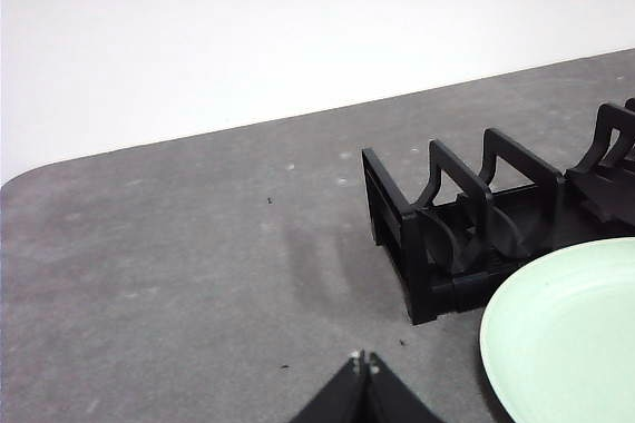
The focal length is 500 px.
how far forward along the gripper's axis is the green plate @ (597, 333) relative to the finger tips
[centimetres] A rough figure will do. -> 16 cm.
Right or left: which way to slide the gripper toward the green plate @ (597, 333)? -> Right, judging by the image.
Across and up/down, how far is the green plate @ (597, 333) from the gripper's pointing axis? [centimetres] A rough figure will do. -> The gripper should go 13 cm right and 7 cm down.
